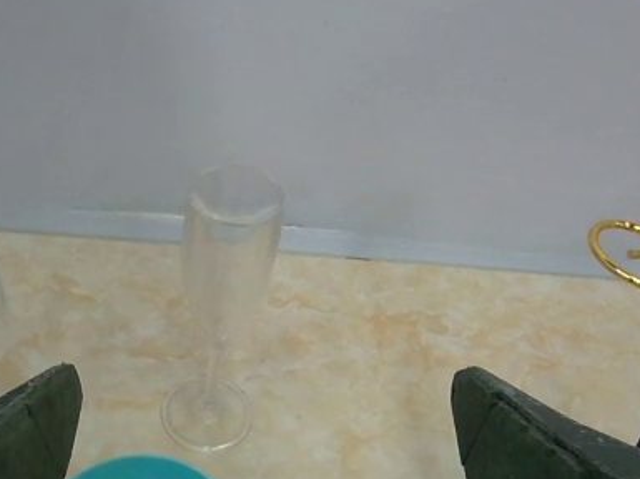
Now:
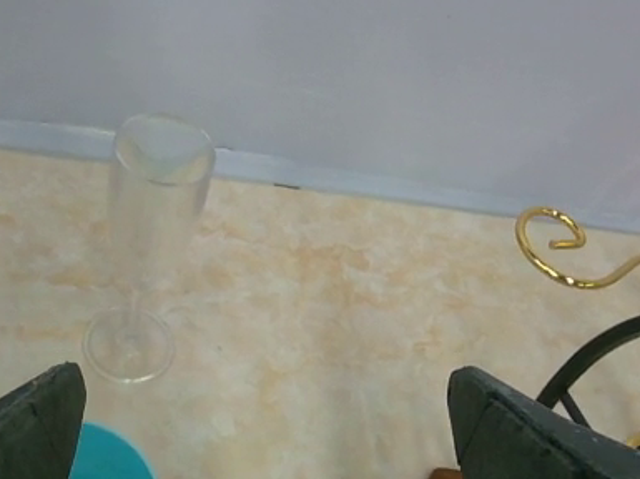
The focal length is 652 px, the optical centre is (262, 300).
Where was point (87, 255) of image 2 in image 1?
[164, 329]
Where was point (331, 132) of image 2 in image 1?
[398, 202]
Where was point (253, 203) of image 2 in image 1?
[324, 275]
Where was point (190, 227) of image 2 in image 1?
[264, 274]
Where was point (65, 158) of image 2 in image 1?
[142, 242]
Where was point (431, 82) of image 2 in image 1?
[494, 144]
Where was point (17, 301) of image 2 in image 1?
[97, 374]
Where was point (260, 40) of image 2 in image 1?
[322, 117]
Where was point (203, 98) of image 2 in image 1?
[271, 178]
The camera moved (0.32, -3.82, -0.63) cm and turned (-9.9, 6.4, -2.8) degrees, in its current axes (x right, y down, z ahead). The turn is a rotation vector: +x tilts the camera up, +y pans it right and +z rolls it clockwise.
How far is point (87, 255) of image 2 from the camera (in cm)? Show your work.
Same point in image 1: (164, 329)
Lens distortion: small
Corrected for the turn = (164, 329) rotated by (9.9, -6.4, 2.8) degrees = (88, 208)
Parallax in y = 208 - 255 = -47 px
Pixels from centre = 208 - 300 = -92 px
Depth = (focal length × move down - pixels from centre × move ahead) / parallax = (652 × (-3.82) - (-92) × (-0.63)) / (-47) = (-2490.64 - 57.96) / (-47) = -2548.6 / (-47) = 54.2 cm
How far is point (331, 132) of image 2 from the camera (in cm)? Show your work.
Same point in image 1: (398, 202)
Lens distortion: small
Corrected for the turn = (398, 202) rotated by (9.9, -6.4, 2.8) degrees = (335, 91)
Parallax in y = 91 - 132 = -41 px
Pixels from centre = 91 - 300 = -209 px
Depth = (focal length × move down - pixels from centre × move ahead) / parallax = (652 × (-3.82) - (-209) × (-0.63)) / (-41) = (-2490.64 - 131.67) / (-41) = -2622.31 / (-41) = 64.0 cm
